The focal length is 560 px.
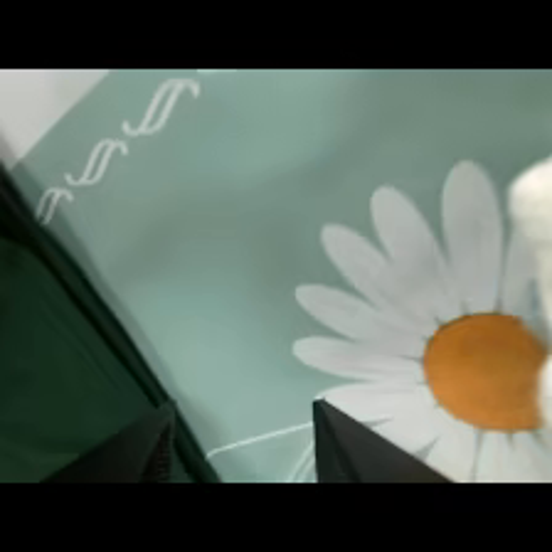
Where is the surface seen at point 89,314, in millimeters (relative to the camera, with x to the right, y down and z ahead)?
(-67, 3, 252)

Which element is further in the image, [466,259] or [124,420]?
[124,420]

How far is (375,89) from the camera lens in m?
0.16

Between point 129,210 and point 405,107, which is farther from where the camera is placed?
point 129,210

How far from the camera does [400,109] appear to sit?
0.16 m

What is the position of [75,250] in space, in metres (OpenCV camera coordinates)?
(-0.070, -0.024, 0.239)

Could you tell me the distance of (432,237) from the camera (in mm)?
168

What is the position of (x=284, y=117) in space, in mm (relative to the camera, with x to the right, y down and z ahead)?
(14, -58, 173)

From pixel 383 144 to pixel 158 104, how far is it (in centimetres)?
7.7

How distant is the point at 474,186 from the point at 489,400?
7.0cm

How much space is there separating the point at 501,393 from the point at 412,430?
1.32 inches

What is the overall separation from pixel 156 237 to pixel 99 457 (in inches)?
3.83

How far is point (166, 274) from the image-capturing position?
22.1 centimetres

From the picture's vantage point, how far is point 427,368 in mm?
186

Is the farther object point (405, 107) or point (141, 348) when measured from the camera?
point (141, 348)

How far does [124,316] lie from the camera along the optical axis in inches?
9.55

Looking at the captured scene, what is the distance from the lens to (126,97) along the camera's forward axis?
196 mm

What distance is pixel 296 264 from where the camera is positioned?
0.19 m

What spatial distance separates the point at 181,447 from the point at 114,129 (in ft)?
0.46

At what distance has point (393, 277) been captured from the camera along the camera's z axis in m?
0.18

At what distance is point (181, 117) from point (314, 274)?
69 millimetres
